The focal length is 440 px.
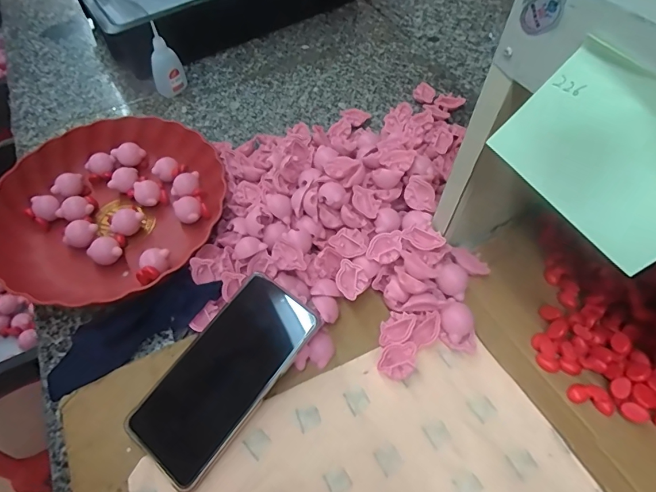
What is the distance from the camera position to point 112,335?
39.2 centimetres

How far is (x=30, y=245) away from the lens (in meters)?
0.429

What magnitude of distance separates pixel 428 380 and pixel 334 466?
0.104 meters

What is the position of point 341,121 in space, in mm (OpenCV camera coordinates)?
(15, -157, 540)

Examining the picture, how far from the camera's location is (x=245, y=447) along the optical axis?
0.351 metres

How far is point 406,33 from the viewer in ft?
2.218

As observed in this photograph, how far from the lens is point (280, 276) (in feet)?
1.346

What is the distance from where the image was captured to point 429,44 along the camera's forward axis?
662 mm

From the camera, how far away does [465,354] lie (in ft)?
1.292

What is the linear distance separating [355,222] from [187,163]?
0.720ft

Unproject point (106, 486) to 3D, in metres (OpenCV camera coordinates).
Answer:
(-0.166, 0.179, 0.327)

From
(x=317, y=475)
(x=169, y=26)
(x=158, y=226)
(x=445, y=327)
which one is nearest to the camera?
(x=317, y=475)

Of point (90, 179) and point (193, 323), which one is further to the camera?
point (90, 179)

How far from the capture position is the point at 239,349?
0.367 meters

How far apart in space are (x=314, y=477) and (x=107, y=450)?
0.161 metres

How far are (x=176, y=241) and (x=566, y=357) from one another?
0.383m

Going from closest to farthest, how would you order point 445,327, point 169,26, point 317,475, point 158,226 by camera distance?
point 317,475, point 445,327, point 158,226, point 169,26

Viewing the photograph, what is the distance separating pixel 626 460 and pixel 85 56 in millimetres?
788

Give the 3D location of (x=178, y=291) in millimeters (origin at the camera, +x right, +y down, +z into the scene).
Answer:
(-137, 40, 391)

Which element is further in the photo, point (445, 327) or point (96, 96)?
point (96, 96)

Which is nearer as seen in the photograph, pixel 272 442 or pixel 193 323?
pixel 272 442

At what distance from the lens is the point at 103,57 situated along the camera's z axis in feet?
2.045

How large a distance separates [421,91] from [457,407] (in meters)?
0.393
